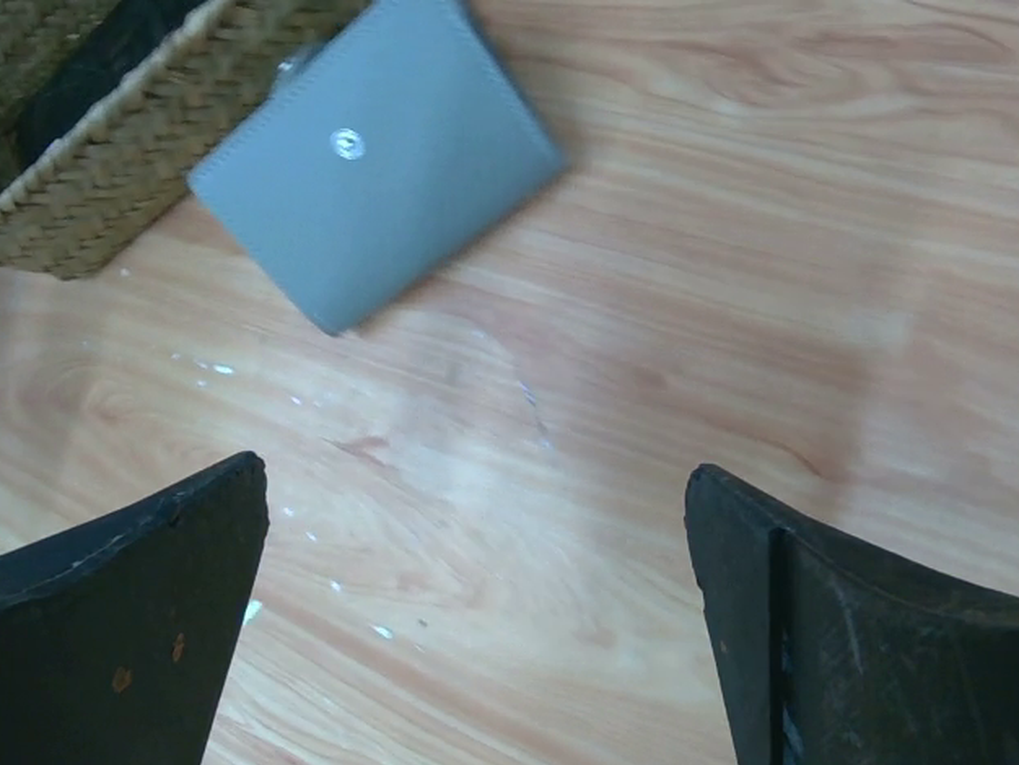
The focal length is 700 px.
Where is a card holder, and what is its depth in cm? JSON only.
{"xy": [391, 153], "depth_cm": 22.2}
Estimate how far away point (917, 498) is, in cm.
20.3
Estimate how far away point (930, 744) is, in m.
0.065
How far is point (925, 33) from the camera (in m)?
0.200
